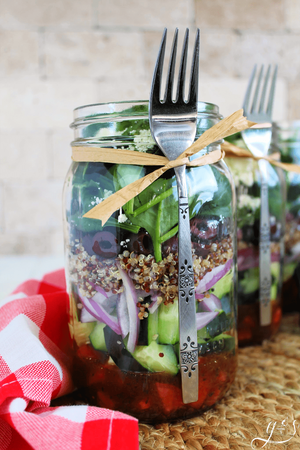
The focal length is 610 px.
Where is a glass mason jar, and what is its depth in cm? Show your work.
Pixel: (147, 272)
Edge pixels: (133, 103), (158, 420)
Span in pixels = √((158 - 133)² + (420 - 103)²) = 318 px
Real span ≈ 17.7 cm
Depth = focal length · real span / span in pixels = 610 · 17.7 / 318 = 34.0 cm
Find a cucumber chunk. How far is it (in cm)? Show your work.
Pixel: (157, 357)
Edge pixels: (134, 350), (177, 364)
Span in pixels = √((177 - 134)² + (364 - 350)²) = 45 px
Real span ≈ 2.4 cm
Depth = focal length · real span / span in pixels = 610 · 2.4 / 45 = 32.5 cm
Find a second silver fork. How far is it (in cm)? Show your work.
Pixel: (259, 150)
Edge pixels: (261, 67), (266, 324)
Span in pixels = √((266 - 261)² + (324 - 67)²) = 257 px
Real span ≈ 18.1 cm
Depth = focal length · real span / span in pixels = 610 · 18.1 / 257 = 43.0 cm
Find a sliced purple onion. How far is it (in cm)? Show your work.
Pixel: (131, 308)
Edge pixels: (119, 263), (132, 351)
Span in pixels = √((132 - 119)² + (351 - 263)²) = 89 px
Real span ≈ 4.9 cm
Depth = focal length · real span / span in pixels = 610 · 4.9 / 89 = 33.6 cm
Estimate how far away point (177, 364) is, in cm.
33.6
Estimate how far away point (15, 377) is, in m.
0.33
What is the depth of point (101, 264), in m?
0.34
